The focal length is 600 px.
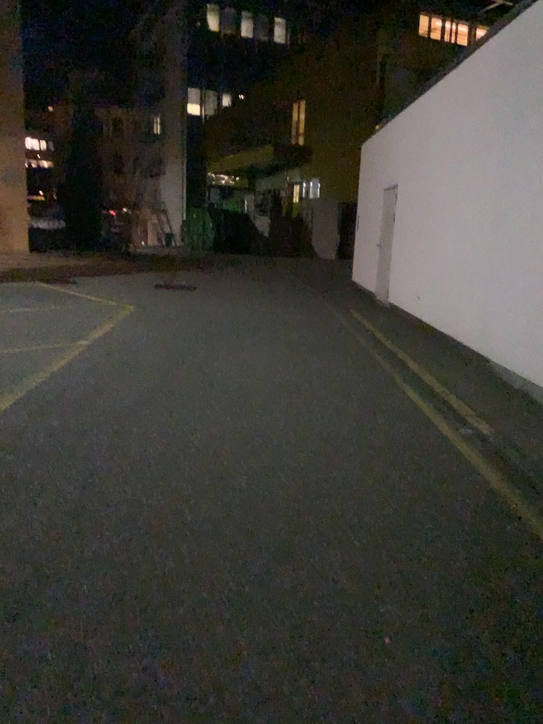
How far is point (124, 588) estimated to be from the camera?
2.34 meters

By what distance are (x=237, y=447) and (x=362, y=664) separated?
201 centimetres

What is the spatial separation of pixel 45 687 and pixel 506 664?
1510 millimetres

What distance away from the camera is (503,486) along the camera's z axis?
3582 millimetres

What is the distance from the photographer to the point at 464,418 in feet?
15.4

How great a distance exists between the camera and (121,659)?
6.45ft

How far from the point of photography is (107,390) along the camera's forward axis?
4.91 meters

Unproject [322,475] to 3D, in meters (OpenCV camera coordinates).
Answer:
(0.31, 0.72, 3.54)

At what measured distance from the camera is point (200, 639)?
6.84ft

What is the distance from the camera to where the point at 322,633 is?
215 centimetres

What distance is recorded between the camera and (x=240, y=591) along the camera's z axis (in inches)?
93.1

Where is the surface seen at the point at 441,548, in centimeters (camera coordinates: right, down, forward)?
(80, 91, 280)

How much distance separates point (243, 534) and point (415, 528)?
2.84 ft

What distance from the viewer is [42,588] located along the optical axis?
231cm

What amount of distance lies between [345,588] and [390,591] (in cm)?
18

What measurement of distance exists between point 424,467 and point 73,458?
215 centimetres

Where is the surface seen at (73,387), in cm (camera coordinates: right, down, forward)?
(-162, 27, 492)

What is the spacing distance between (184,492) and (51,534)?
2.39 feet
